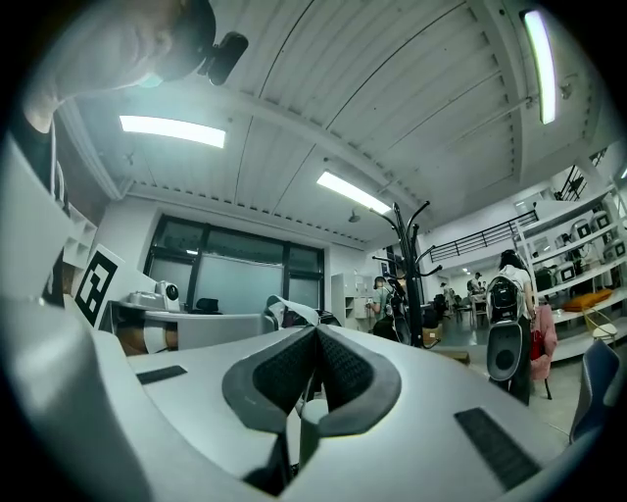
In camera coordinates, point (380, 157) has a depth of 156 cm.
The photo places point (346, 151) at a depth of 136 cm.
The vector from point (326, 174) to point (373, 163) has a length of 71 cm.
